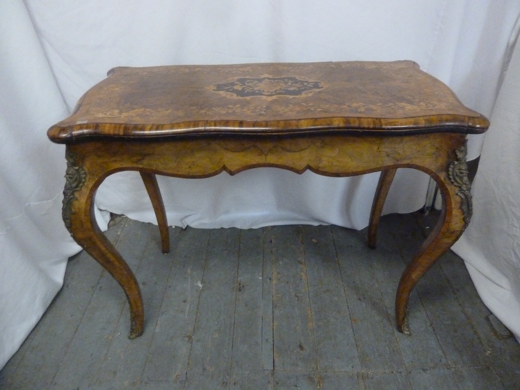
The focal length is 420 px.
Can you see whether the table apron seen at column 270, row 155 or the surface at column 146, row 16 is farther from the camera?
surface at column 146, row 16

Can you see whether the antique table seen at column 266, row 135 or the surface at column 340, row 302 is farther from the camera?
surface at column 340, row 302

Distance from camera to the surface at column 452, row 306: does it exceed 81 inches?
no

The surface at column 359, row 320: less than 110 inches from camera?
yes

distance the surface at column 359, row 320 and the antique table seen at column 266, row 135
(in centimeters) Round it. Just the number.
68

